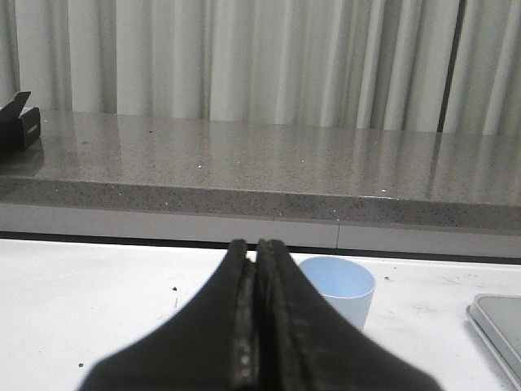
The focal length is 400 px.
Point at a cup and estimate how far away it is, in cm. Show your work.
Location: (346, 284)
Endpoints: (318, 256), (369, 308)
Size in pixels = √((369 − 318)² + (308 − 256)²) = 73 px
Physical size ≈ 7.6 cm
Depth = focal length × physical size / size in pixels = 400 × 7.6 / 73 = 41.6 cm
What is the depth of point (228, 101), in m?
1.172
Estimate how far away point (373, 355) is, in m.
0.065
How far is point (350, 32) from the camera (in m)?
1.147
